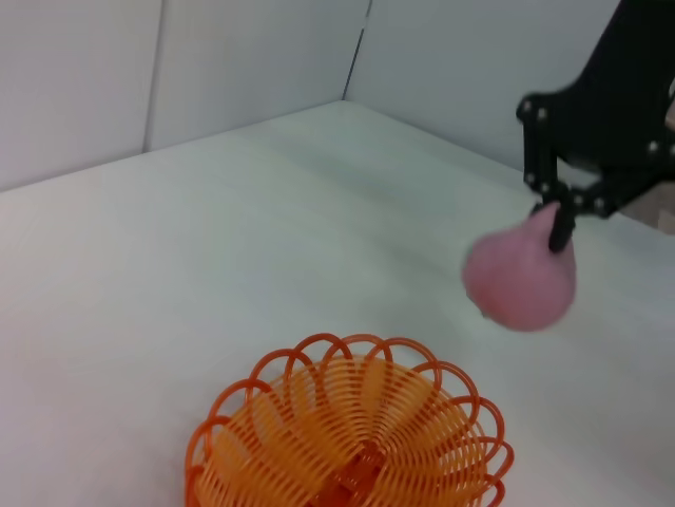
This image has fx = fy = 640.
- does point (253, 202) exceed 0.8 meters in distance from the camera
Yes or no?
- No
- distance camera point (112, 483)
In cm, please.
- ~27.9 centimeters
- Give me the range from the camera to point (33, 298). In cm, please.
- ~36.6 centimeters
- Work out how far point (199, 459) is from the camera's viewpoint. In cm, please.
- ~28.7 centimeters
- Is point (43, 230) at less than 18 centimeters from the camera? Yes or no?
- No
